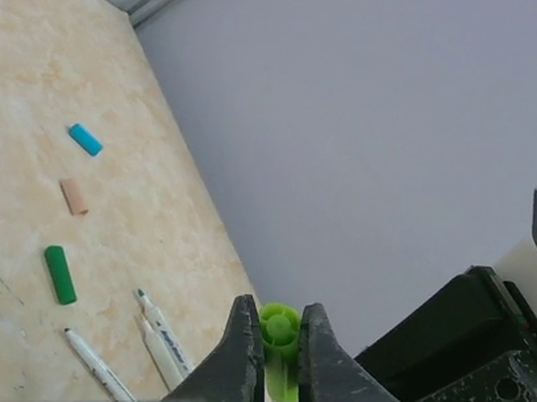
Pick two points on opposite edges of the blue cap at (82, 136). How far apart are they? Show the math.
Physical size ≈ 3.3 cm
Edges: (71, 126), (100, 152)
Size in the image = √((100 − 71)² + (152 − 126)²) = 39 px
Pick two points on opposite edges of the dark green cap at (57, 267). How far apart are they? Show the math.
Physical size ≈ 4.3 cm
Edges: (51, 245), (68, 303)
Size in the image = √((68 − 51)² + (303 − 245)²) = 60 px
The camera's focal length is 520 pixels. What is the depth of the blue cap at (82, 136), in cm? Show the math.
Depth = focal length × physical size ÷ size in the image = 520 × 3.3 ÷ 39 = 44.0 cm
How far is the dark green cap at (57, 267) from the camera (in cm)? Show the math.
Depth = focal length × physical size ÷ size in the image = 520 × 4.3 ÷ 60 = 37.3 cm
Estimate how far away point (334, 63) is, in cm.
68.3
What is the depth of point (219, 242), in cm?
64.1
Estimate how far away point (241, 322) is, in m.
0.119
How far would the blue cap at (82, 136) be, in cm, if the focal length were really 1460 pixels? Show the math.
Depth = focal length × physical size ÷ size in the image = 1460 × 3.3 ÷ 39 = 123.5 cm
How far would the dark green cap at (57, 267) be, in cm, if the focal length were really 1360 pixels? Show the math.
Depth = focal length × physical size ÷ size in the image = 1360 × 4.3 ÷ 60 = 97.5 cm
